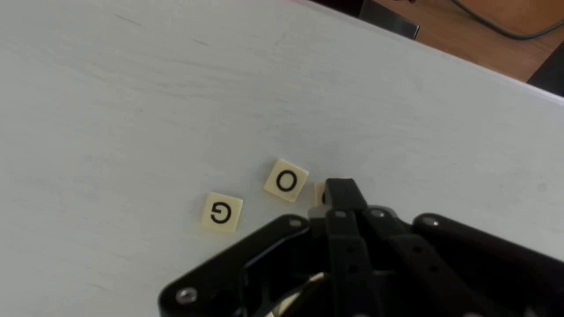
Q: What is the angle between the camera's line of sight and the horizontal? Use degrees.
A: 84°.
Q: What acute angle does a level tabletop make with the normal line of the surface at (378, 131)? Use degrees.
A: 90°.
